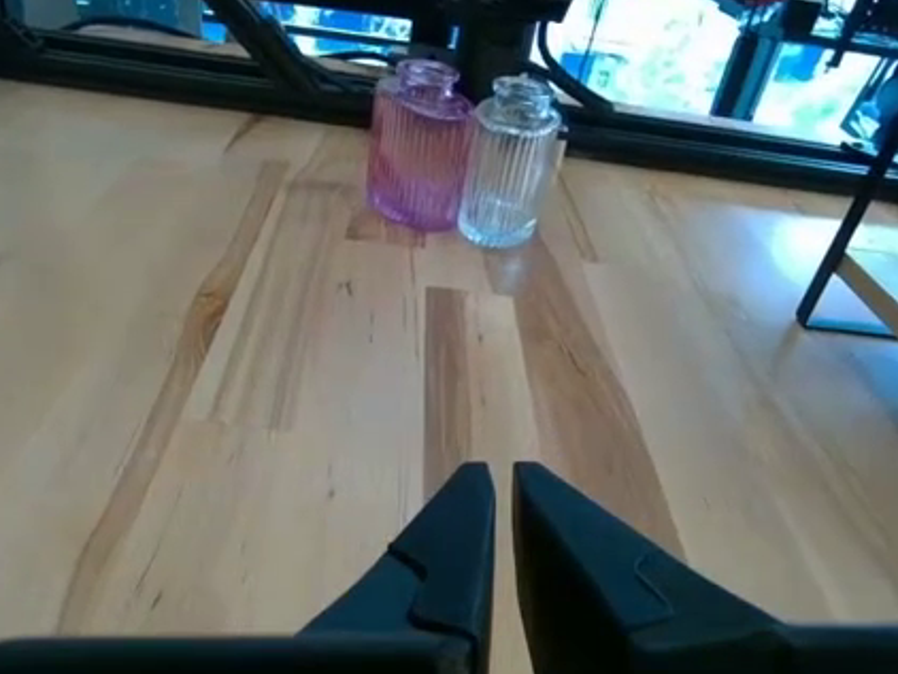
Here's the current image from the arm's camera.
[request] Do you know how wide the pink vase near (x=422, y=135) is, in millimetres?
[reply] 54 millimetres
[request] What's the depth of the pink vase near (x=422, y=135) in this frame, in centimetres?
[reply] 37.0 centimetres
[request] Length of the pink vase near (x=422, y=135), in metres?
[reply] 0.088 metres
